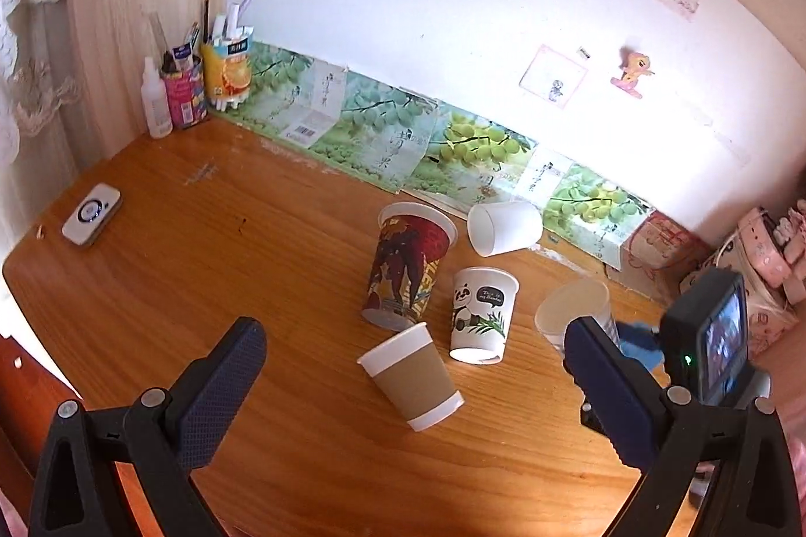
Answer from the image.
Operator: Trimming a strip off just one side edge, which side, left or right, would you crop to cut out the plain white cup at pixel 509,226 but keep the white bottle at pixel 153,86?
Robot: Right
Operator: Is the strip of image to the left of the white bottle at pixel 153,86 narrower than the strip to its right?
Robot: Yes
